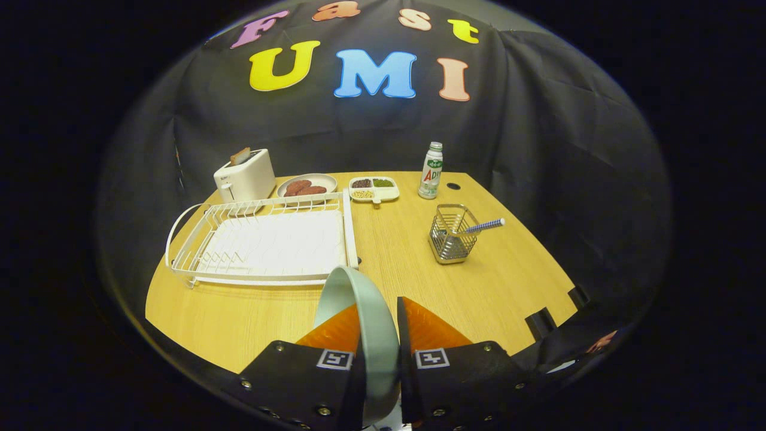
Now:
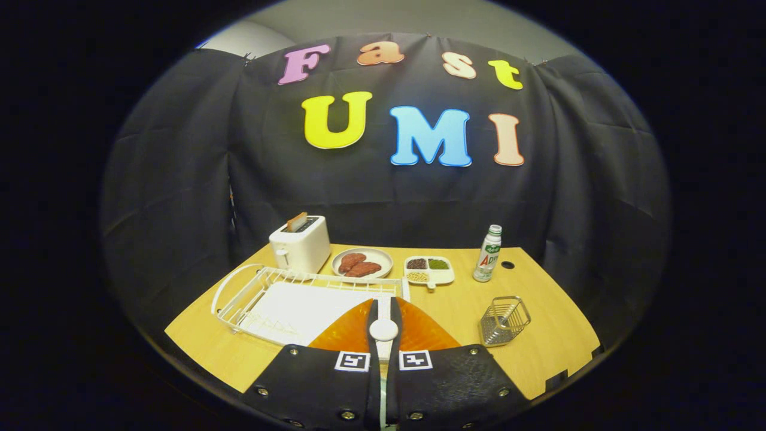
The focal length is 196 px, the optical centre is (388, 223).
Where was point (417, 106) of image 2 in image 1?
[364, 49]
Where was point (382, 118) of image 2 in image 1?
[328, 60]
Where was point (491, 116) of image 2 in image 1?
[439, 59]
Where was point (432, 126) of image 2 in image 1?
[378, 64]
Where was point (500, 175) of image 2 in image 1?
[445, 107]
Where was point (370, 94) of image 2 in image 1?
[318, 42]
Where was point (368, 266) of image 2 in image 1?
[313, 189]
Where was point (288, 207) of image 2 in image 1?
[231, 149]
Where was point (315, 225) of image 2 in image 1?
[257, 156]
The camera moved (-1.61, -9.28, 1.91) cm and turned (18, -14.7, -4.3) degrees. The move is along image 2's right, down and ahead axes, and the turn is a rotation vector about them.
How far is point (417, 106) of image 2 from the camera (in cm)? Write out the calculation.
In image 1: (364, 49)
Lens distortion: too large to triangulate
Depth by eye: about 71.3 cm
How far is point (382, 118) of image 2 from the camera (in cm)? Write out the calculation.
In image 1: (328, 60)
Lens distortion: too large to triangulate
Depth by eye: about 73.1 cm
